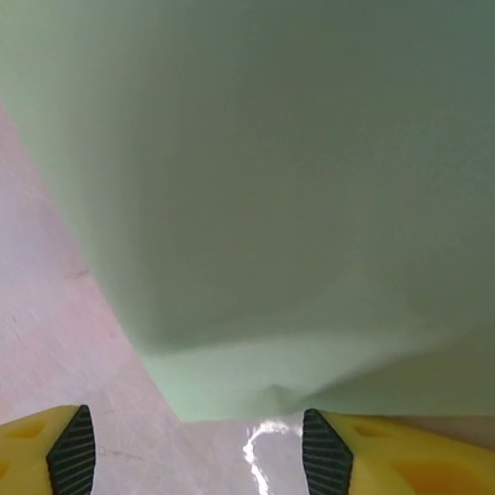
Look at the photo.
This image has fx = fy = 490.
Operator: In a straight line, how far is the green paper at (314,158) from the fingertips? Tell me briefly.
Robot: About 6 centimeters from the green paper.
